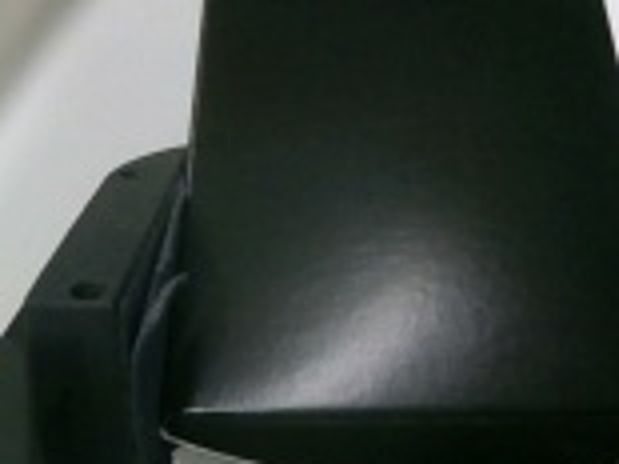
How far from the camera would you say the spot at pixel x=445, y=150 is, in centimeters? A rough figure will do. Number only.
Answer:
9
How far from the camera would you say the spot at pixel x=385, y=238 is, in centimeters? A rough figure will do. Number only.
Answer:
9
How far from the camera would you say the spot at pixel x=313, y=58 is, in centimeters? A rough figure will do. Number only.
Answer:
10
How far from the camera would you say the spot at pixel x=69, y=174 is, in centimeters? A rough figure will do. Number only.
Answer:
18
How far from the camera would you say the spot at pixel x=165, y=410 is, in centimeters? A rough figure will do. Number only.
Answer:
8
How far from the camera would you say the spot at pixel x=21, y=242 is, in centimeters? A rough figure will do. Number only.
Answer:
18
